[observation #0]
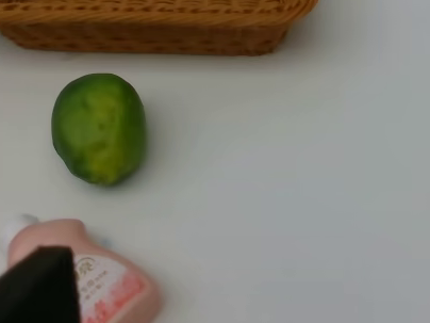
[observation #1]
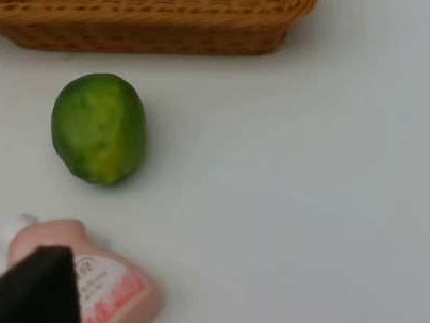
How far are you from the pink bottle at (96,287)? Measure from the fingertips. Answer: about 0.254 m
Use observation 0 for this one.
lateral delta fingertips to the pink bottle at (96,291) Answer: left 0.099 m
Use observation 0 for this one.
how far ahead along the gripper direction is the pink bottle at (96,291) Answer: about 0.182 m
